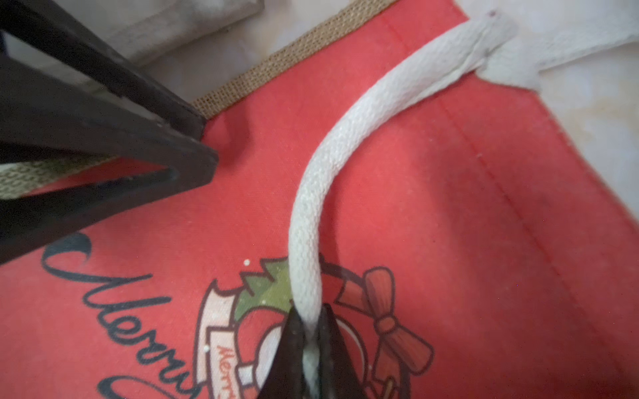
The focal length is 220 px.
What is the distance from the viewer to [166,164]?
76 mm

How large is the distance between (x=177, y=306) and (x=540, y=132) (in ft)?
0.574

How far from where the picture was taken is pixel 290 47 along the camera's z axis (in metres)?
0.110

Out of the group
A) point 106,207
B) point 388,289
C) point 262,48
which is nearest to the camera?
point 106,207

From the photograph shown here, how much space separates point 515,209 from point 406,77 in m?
0.071

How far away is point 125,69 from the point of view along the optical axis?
77mm

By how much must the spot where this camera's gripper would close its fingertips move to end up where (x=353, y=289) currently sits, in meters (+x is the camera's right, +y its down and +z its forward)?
(0.017, -0.012, 0.001)

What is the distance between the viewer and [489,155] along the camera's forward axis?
0.320 ft

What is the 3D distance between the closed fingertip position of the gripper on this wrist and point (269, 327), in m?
0.021

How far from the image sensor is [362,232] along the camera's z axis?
0.098m

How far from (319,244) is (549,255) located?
97 millimetres

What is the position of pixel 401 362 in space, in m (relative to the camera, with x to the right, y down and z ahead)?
(0.038, 0.067, 0.093)

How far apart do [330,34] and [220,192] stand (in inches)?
3.45

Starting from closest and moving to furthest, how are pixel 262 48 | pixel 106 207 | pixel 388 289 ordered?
pixel 106 207
pixel 388 289
pixel 262 48

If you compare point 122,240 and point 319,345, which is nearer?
point 319,345

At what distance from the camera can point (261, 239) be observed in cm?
10.4

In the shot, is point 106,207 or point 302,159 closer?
point 106,207

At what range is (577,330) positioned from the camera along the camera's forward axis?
98 mm

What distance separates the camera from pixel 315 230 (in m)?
0.088

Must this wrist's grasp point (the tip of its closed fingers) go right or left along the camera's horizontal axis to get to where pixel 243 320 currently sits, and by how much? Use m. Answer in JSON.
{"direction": "left", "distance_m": 0.031}

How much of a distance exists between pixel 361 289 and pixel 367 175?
0.151ft

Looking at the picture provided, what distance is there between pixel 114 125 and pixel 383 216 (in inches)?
3.77

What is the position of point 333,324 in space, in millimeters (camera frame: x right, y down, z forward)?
(8, 46, 83)

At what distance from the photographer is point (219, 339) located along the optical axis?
9.9 cm

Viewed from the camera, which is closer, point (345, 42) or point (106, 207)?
point (106, 207)

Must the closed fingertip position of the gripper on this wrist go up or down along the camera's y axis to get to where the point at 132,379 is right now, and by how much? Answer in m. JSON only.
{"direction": "down", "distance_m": 0.025}

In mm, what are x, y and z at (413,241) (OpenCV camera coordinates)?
(44, 20, 97)
